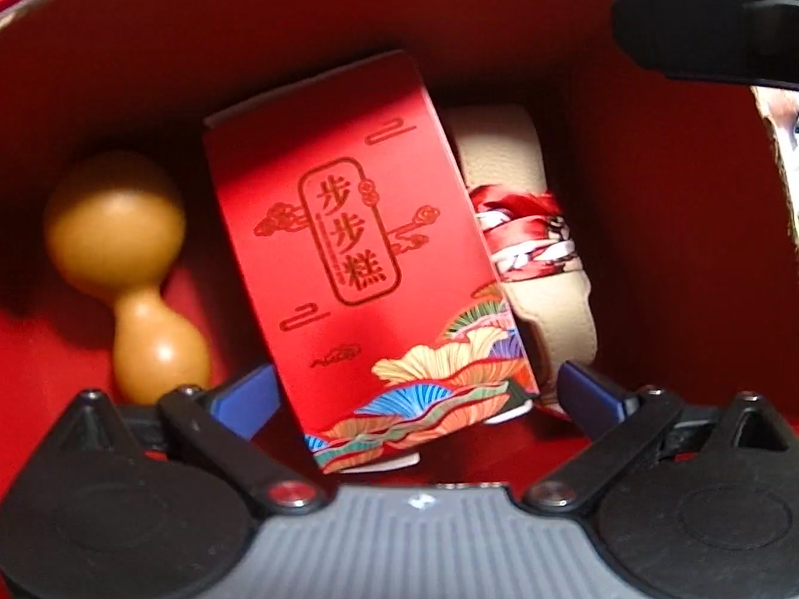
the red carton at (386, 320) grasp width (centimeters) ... 7.7
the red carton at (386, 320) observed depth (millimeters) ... 142
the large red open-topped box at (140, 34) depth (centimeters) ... 8.6
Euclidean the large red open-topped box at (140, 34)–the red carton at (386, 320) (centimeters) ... 11.2
